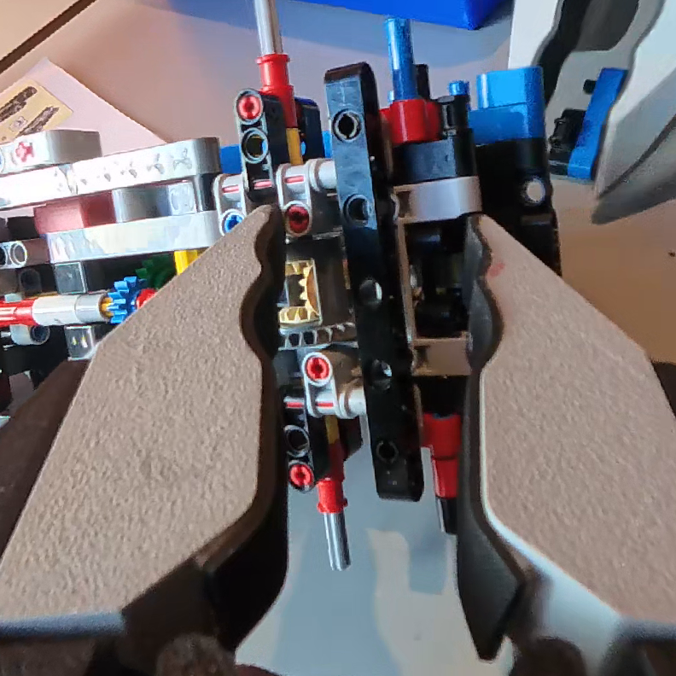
How far is the lego model at <107, 246> from where the picture was taken?
A. 271 millimeters
B. 61 millimeters
C. 100 millimeters
D. 165 millimeters
Answer: D.
Which is the far one, pixel <386, 558> or pixel <515, 233>?
A. pixel <386, 558>
B. pixel <515, 233>
Answer: A.
How far does pixel <25, 645> lie from the point of view of this shot?
A. 65 millimeters
B. 37 millimeters
Answer: A.
